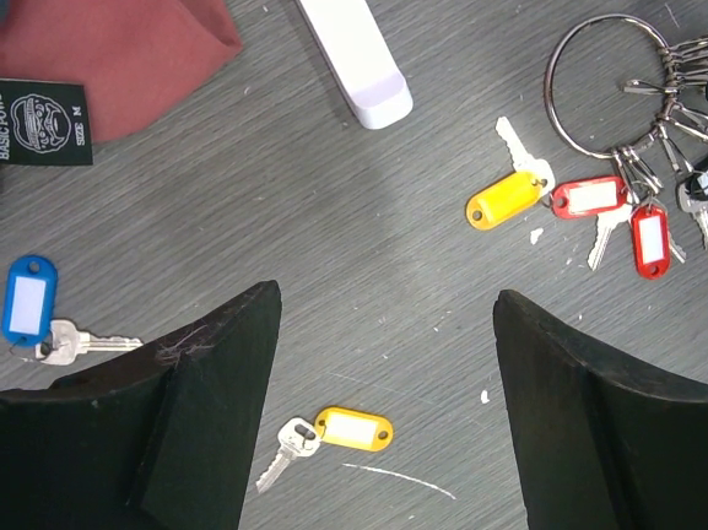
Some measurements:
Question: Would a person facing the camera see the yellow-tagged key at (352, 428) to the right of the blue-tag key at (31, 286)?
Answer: no

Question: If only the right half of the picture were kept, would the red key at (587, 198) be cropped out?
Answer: no

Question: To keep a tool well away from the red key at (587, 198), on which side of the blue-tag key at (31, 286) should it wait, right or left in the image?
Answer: left

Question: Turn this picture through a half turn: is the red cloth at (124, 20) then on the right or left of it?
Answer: right

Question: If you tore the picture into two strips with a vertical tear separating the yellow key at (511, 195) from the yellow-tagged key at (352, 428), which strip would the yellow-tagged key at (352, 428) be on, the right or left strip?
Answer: left

